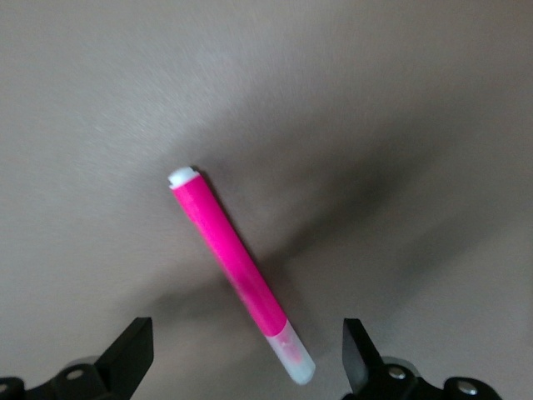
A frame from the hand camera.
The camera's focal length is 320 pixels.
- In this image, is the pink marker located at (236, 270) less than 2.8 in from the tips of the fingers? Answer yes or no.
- Yes
